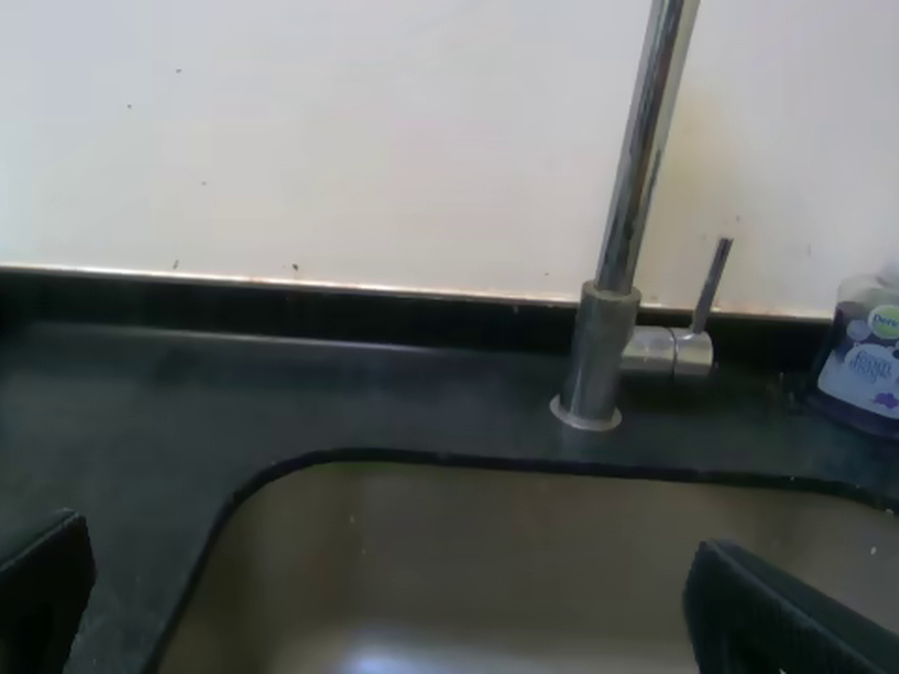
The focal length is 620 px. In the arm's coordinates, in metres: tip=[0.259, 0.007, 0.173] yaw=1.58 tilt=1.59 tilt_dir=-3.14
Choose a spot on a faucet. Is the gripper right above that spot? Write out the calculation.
Faucet: at (628, 223)
Where the gripper would land: below the image
Gap right in the image ≈ 0.139 m
Gap up in the image ≈ 0.289 m
Image right, in the arm's axes = (cos(yaw), sin(yaw)) = (cos(1.58), sin(1.58)) = (-0.009, 1.000)
Image up, in the arm's axes = (-sin(yaw), cos(yaw)) = (-1.000, -0.009)
Move = gap right · image right + gap up · image up = 0.139 · (-0.009, 1.000) + 0.289 · (-1.000, -0.009) = (-0.290, 0.136) m
Goal = tip + move = (0.259, 0.007) + (-0.290, 0.136) = (-0.031, 0.143) m
Length of the move = √((-0.290)² + 0.136²) = 0.320 m
Lined up (within 0.02 m)? 0.320 ≥ 0.02, so no
